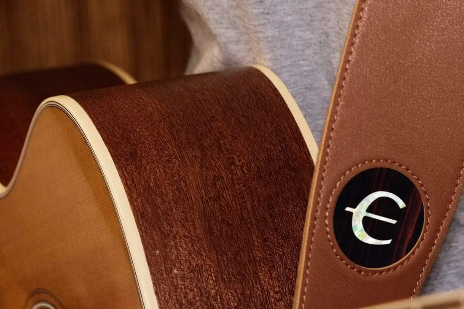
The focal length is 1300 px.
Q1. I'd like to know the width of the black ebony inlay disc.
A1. 1.5 inches

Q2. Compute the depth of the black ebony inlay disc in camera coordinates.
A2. 19.3 inches

